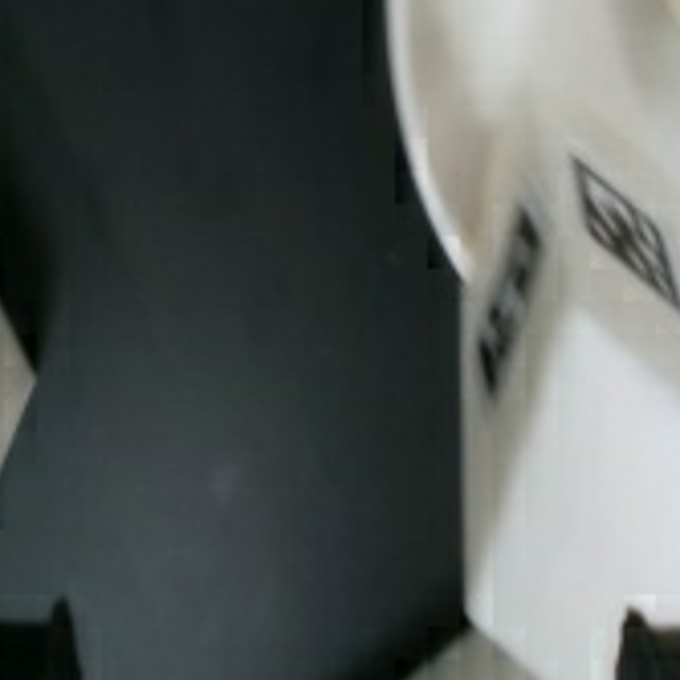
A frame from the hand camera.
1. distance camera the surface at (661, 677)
7.4 centimeters
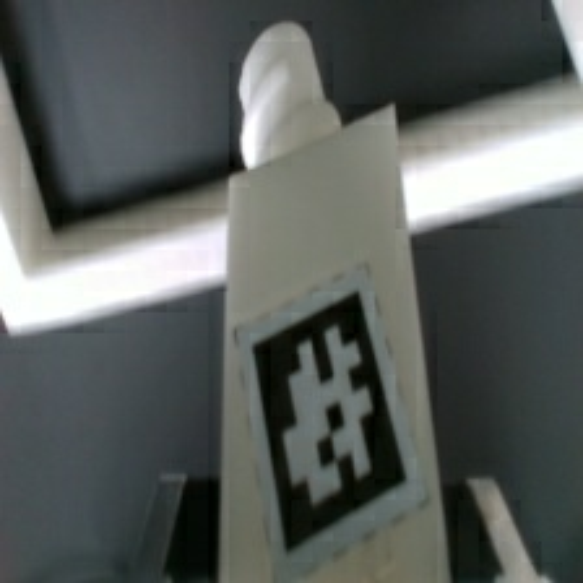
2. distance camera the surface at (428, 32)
21.1 centimeters
